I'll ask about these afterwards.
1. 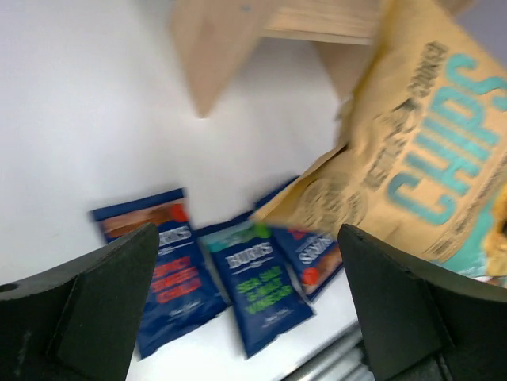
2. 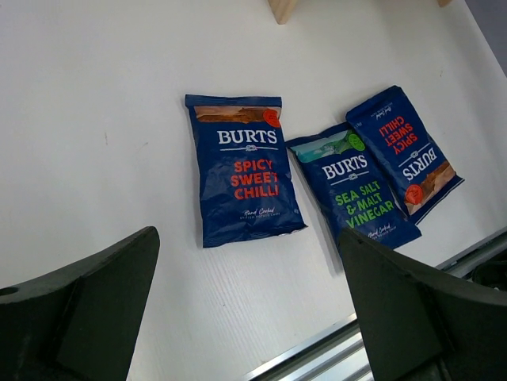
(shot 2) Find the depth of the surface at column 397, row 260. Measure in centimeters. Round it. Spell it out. Ten centimetres.
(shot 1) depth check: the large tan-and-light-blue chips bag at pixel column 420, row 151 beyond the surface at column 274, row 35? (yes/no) No.
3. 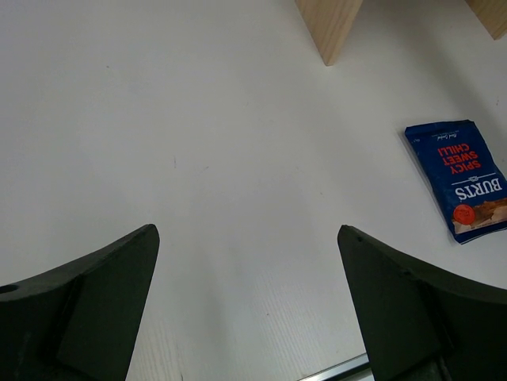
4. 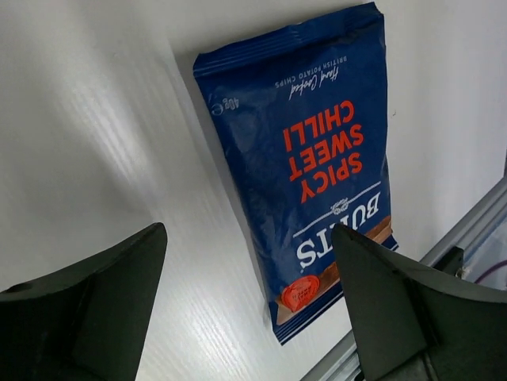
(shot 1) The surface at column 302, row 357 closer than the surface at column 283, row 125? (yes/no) Yes.
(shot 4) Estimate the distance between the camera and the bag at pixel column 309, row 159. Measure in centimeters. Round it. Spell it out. Eighteen centimetres.
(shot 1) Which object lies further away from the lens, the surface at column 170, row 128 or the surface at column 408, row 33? The surface at column 170, row 128.
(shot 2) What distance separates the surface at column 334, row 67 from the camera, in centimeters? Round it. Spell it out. Fifty centimetres.
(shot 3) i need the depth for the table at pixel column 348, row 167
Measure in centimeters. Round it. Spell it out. Forty-eight centimetres.
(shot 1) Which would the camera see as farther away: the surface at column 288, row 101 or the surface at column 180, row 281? The surface at column 288, row 101.
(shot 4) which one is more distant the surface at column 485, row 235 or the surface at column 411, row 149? The surface at column 485, row 235.
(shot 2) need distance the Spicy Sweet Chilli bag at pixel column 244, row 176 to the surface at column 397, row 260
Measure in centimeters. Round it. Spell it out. Twenty-nine centimetres.
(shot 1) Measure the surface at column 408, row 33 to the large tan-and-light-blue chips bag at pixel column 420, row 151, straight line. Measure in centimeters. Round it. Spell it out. Eight centimetres.
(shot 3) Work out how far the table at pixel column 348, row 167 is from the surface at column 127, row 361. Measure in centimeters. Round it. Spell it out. Forty-two centimetres.
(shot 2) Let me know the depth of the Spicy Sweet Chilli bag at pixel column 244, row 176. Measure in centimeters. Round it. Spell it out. Thirty-eight centimetres.
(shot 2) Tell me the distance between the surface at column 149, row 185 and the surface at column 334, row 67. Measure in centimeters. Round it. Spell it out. Thirty-five centimetres.
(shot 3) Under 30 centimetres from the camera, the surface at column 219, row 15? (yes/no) No.
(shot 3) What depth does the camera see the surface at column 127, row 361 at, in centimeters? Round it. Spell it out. Eleven centimetres.
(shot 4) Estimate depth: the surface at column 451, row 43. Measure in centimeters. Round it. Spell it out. Twenty-seven centimetres.
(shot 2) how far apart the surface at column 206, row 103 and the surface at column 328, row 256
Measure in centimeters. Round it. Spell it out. Twenty-six centimetres.
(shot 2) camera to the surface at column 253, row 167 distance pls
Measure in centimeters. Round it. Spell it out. Thirty-eight centimetres.
